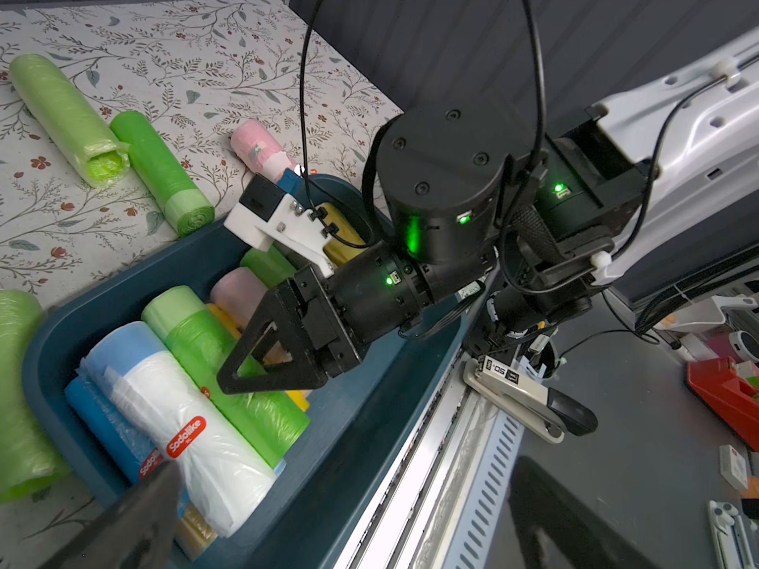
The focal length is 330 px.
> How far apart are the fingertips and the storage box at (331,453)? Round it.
about 10 in
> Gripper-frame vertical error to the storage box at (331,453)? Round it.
down: 8 in
